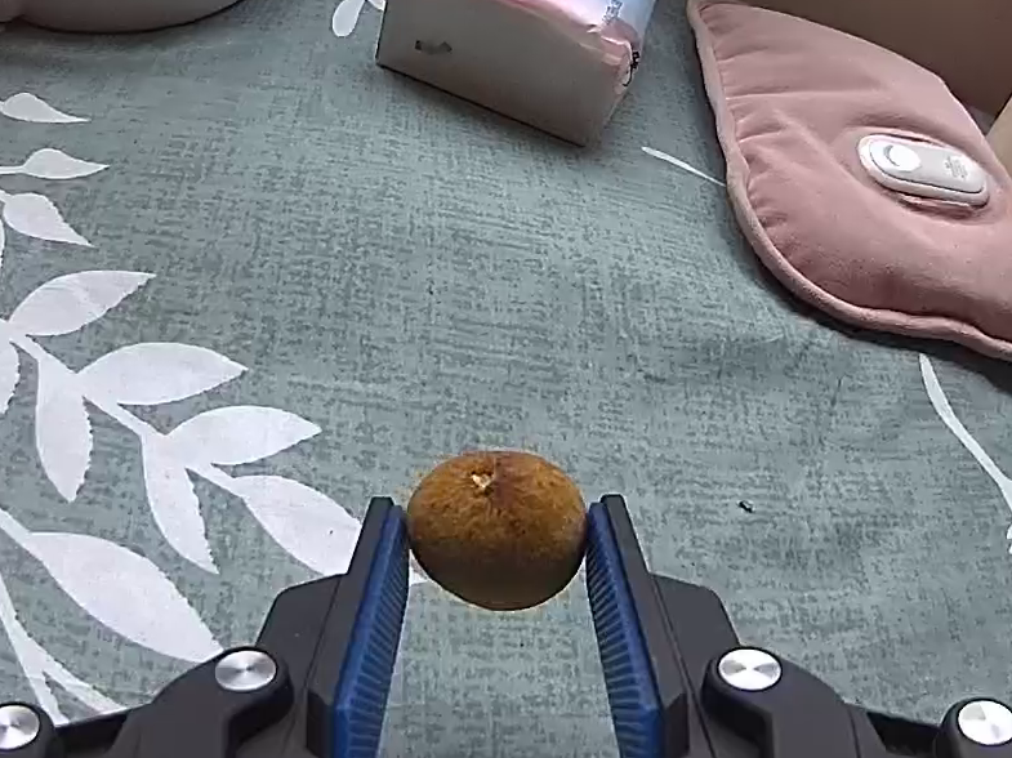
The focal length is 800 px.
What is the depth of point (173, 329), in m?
0.18
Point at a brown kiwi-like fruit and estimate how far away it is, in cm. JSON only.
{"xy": [493, 522], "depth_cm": 11.2}
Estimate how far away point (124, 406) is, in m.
0.16
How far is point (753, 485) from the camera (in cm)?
19.6
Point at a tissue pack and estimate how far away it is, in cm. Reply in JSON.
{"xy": [515, 4], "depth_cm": 26.4}
